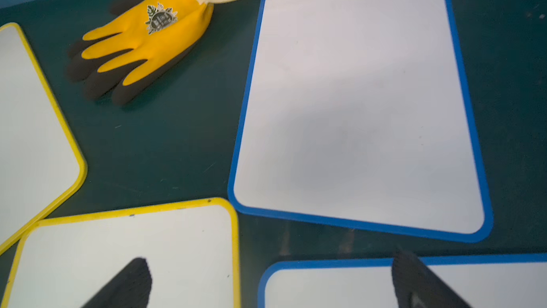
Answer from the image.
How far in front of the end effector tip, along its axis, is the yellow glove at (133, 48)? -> 259 mm
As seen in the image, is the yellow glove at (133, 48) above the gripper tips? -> yes
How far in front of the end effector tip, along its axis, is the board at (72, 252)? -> 111 mm
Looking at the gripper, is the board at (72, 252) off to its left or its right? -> left
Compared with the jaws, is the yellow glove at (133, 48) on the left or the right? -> left
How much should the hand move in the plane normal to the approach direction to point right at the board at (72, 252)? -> 183 mm to the left and 126 mm down
